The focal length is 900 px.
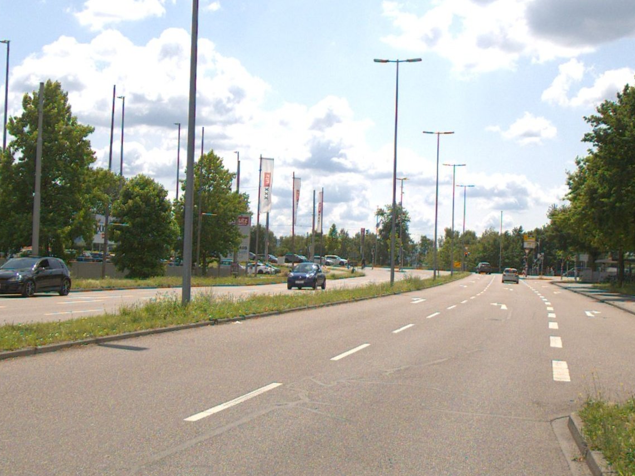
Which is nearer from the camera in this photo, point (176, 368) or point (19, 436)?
point (19, 436)

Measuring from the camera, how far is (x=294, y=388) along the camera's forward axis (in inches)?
430

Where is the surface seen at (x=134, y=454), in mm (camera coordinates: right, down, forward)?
(-1404, 1581, 6864)

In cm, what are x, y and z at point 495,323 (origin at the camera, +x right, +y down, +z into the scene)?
(477, 221, 2422)

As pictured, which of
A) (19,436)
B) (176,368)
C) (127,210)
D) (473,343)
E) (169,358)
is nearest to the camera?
(19,436)

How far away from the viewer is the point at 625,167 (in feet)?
183

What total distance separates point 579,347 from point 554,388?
6725 millimetres

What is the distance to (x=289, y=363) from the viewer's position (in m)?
13.2

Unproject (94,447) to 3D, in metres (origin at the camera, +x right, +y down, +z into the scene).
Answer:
(-1.74, 1.56, 6.98)

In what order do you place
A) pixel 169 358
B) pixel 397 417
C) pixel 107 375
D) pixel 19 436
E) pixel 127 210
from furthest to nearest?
pixel 127 210
pixel 169 358
pixel 107 375
pixel 397 417
pixel 19 436

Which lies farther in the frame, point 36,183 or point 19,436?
point 36,183

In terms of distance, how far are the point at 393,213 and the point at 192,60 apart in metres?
30.0

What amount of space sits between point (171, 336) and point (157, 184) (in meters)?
48.5

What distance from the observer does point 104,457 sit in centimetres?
676

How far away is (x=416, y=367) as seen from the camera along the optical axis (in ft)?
44.4

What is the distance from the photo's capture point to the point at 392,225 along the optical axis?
161 ft

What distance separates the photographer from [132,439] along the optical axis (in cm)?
747

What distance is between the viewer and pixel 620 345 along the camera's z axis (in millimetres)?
19813

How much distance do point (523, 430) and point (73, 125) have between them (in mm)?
42942

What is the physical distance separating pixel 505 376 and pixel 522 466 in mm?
5891

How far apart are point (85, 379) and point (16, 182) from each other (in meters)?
40.2

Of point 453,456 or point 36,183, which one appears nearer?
point 453,456

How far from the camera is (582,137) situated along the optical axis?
2268 inches
